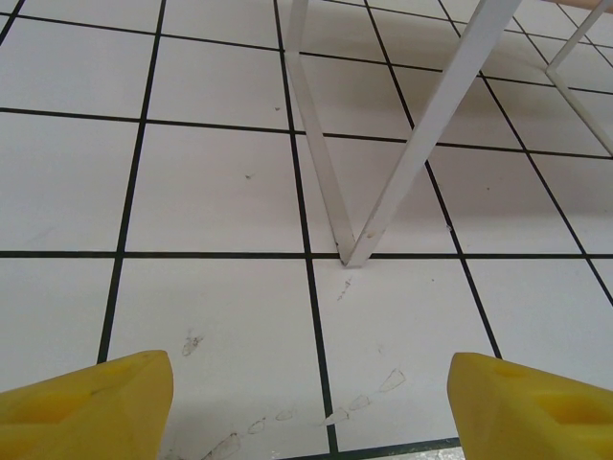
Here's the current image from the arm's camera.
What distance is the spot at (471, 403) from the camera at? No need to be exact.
8 cm
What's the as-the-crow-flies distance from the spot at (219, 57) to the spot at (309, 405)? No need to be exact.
26 cm
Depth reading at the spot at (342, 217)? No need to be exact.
23 cm
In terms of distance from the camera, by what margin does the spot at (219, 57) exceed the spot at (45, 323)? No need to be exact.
13 cm
